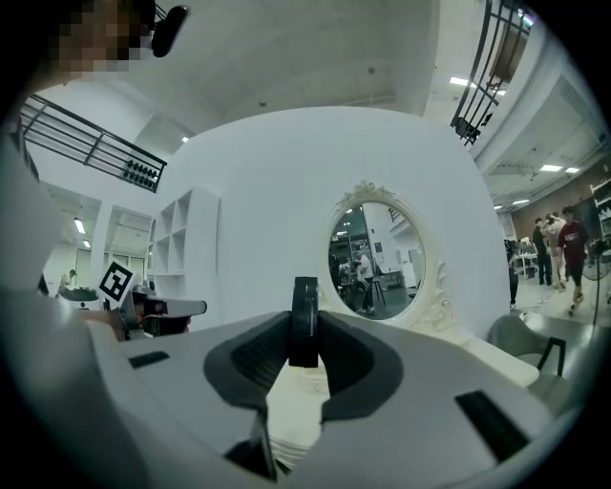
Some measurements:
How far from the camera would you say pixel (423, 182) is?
62.6 cm

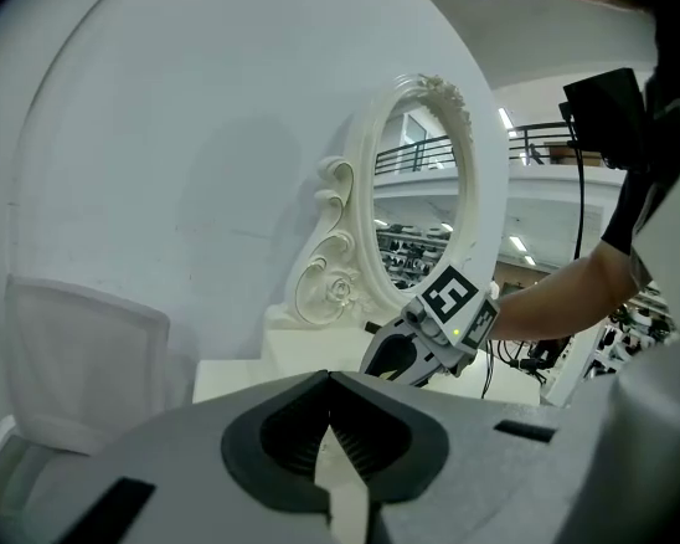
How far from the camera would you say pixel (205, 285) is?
31.5 cm

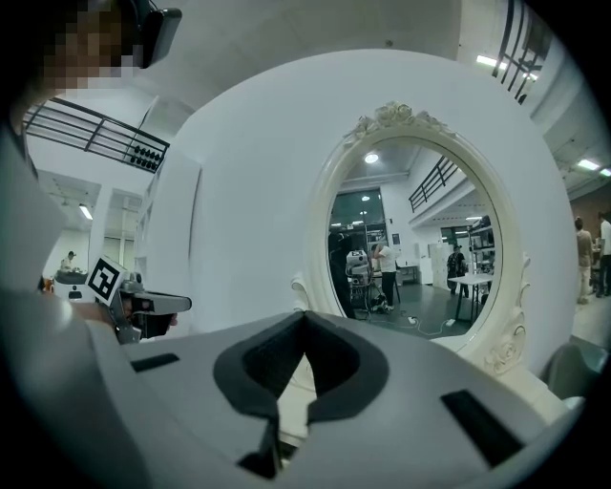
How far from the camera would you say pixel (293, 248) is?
44.8 cm

